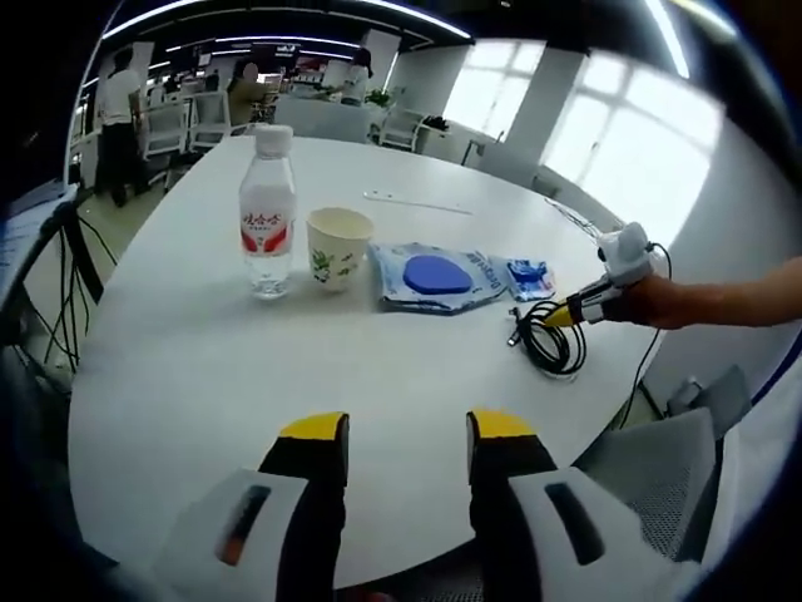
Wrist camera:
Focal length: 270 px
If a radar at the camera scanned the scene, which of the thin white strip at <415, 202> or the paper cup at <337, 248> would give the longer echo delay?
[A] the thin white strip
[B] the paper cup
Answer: [A]
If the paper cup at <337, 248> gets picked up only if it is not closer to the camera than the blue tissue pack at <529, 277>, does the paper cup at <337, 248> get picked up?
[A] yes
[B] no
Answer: [B]
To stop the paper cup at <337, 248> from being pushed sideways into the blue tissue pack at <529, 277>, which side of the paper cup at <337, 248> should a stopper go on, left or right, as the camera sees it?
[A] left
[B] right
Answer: [B]
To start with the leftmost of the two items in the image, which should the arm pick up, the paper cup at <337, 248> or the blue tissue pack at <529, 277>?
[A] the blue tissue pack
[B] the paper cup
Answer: [B]
